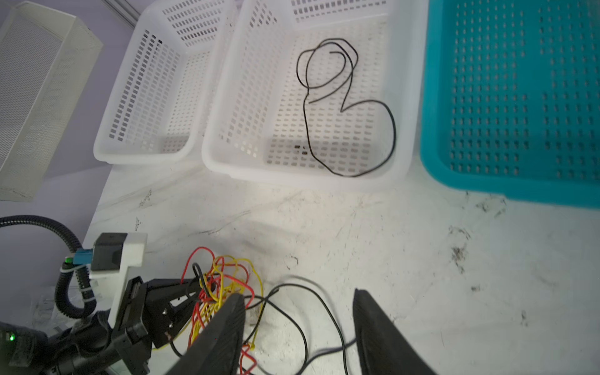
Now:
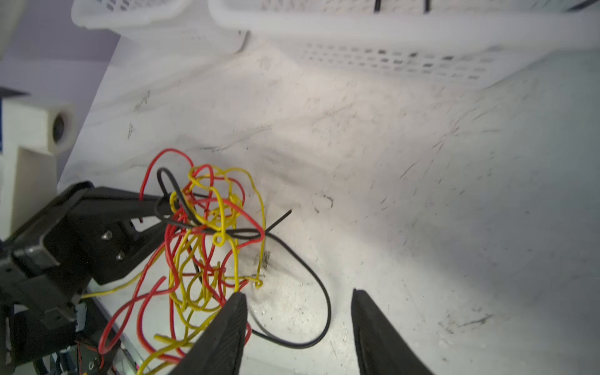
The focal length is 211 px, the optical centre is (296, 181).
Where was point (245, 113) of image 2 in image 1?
[230, 203]
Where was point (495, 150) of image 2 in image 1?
[383, 214]
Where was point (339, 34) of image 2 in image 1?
[277, 181]
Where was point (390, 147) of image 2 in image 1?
[327, 218]
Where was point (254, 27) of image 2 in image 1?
[232, 174]
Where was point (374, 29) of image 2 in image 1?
[293, 181]
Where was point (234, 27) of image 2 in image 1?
[220, 172]
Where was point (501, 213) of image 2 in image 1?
[391, 252]
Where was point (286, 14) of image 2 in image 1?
[249, 169]
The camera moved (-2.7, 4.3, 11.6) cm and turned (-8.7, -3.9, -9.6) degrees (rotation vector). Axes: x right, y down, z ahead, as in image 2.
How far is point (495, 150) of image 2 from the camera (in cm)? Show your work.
In image 1: (383, 214)
Lens distortion: small
With the camera's turn undone = (383, 214) rotated by (8.7, 3.9, 9.6) degrees = (394, 198)
Disparity in x = 394 - 495 = -101 px
Pixels from centre = 394 - 296 = 98 px
Depth = (focal length · move right - pixels from centre · move ahead) / disparity = (211 · (-2.7) - 98 · 11.6) / (-101) = (-569.7 - 1136.8) / (-101) = -1706.5 / (-101) = 16.9 cm
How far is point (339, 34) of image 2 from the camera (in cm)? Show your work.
In image 1: (277, 181)
Lens distortion: small, but non-square pixels can throw off triangulation
Depth ≈ 12.4 cm
